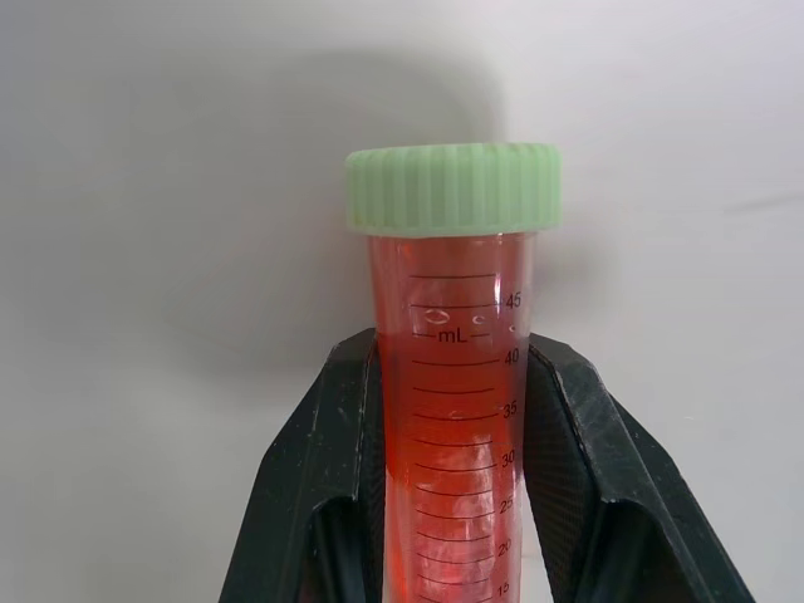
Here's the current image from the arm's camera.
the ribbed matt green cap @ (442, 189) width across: 13 mm
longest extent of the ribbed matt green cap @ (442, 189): 32 mm
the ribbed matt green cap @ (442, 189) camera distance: 70 mm
